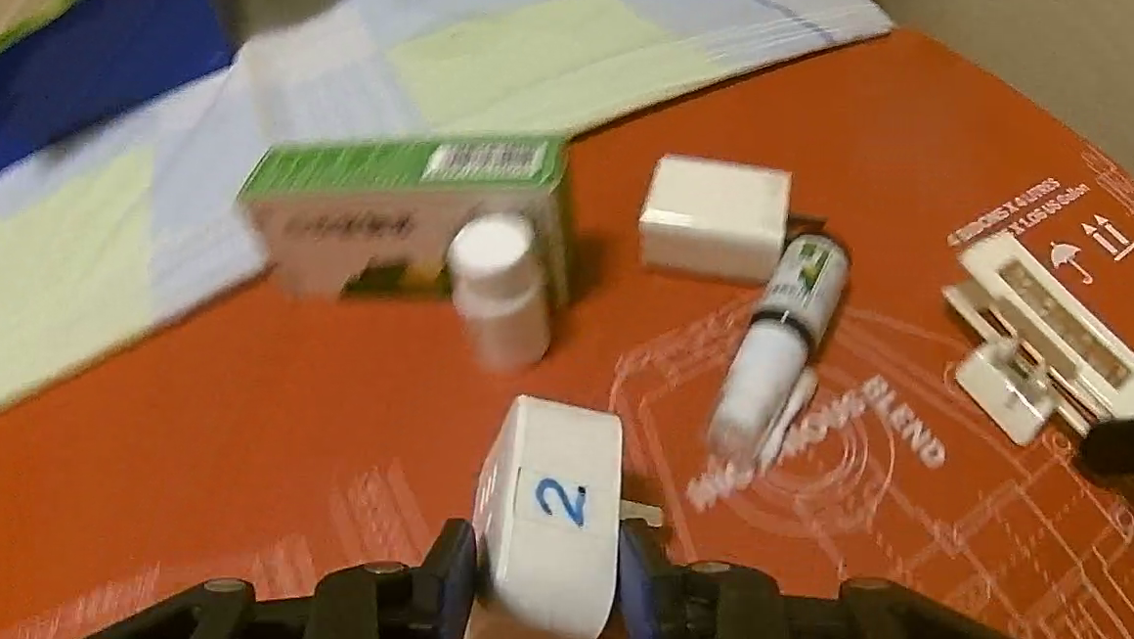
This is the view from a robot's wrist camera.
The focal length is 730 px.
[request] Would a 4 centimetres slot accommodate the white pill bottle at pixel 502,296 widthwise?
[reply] Yes.
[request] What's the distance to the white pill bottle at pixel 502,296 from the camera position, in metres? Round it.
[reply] 0.22
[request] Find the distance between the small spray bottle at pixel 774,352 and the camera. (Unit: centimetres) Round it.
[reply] 22
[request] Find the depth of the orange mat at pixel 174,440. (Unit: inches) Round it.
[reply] 10
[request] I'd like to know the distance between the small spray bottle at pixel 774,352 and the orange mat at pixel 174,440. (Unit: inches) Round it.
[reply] 8
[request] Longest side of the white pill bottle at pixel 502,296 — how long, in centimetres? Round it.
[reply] 5
